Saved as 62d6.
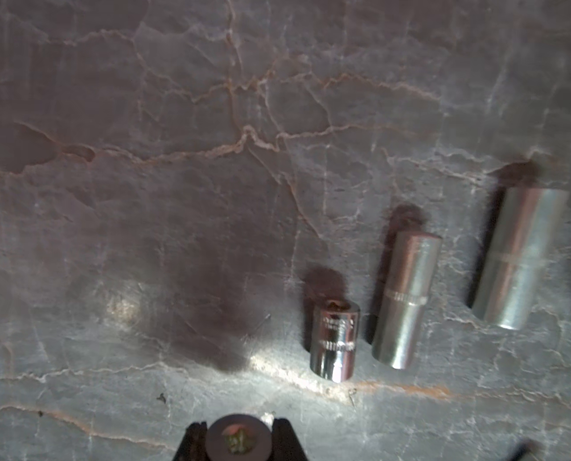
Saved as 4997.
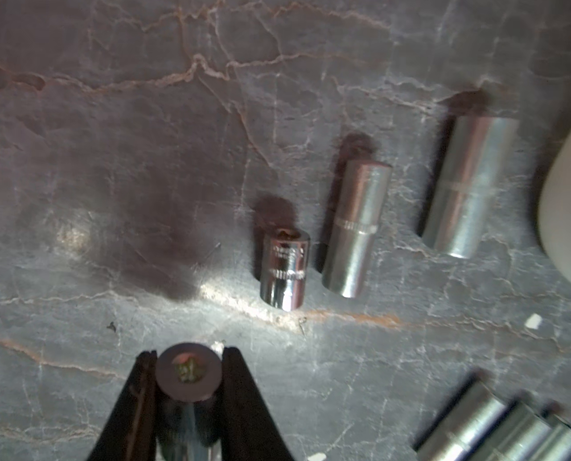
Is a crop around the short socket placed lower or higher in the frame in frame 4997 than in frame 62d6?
higher
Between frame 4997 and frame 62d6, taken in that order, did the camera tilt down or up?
up
